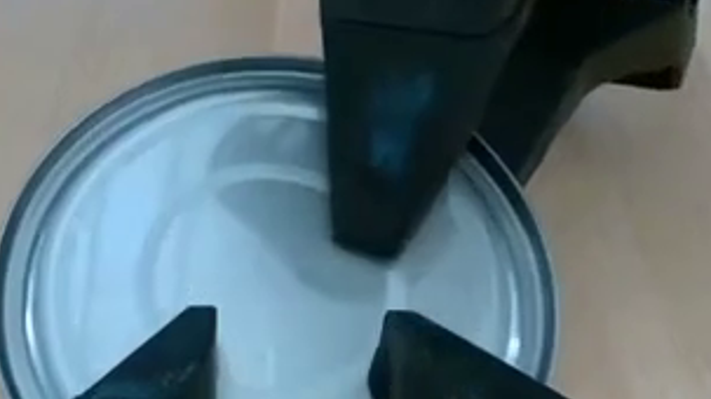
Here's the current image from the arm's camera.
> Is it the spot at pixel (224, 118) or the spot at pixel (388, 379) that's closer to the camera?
the spot at pixel (388, 379)
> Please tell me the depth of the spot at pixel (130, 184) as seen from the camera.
11.6 centimeters
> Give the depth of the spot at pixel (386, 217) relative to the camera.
11.7 centimeters
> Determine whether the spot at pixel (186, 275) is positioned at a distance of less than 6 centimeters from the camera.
no
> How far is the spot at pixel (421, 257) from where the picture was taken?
12.2 centimeters
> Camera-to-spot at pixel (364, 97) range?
12.0 centimeters
